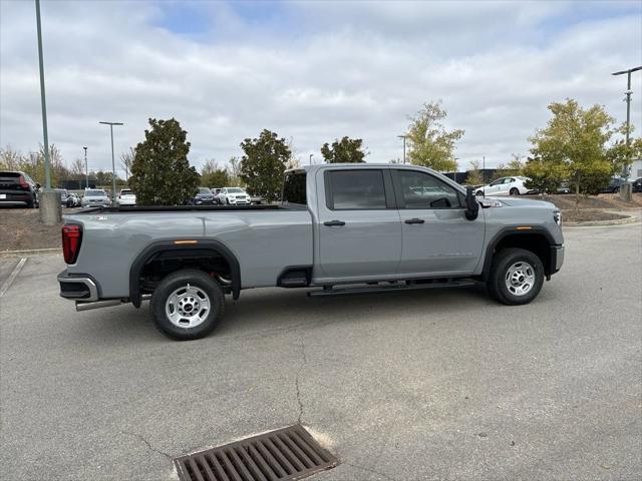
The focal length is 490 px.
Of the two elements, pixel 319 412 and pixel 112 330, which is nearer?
pixel 319 412

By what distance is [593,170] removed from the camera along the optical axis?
1858 cm

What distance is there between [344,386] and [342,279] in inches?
76.0

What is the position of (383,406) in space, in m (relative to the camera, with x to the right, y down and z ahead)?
(0.48, 1.27, 3.73)

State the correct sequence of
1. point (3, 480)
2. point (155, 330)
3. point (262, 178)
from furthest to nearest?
1. point (262, 178)
2. point (155, 330)
3. point (3, 480)

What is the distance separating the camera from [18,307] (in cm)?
714

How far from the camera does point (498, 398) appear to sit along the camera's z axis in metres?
3.81

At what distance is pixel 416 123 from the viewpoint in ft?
99.0

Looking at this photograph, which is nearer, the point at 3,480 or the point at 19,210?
the point at 3,480

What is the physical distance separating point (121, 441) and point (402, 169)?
4.36m

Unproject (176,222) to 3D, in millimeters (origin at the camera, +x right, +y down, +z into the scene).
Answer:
(-1543, -187, 5184)

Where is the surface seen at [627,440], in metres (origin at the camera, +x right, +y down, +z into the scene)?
(2.00, 1.31, 3.18)

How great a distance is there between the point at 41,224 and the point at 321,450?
14390 millimetres

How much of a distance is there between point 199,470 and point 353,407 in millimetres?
1250

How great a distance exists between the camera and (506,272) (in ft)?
21.2

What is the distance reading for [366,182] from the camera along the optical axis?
19.8 feet

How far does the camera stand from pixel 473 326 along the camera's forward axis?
569 centimetres

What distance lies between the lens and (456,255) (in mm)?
6203

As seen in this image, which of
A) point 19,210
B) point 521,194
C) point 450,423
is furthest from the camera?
point 521,194

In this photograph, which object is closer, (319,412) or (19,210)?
(319,412)

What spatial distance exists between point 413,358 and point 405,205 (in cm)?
207

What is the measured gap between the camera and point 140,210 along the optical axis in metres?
5.67

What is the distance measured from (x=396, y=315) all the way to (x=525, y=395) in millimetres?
2487
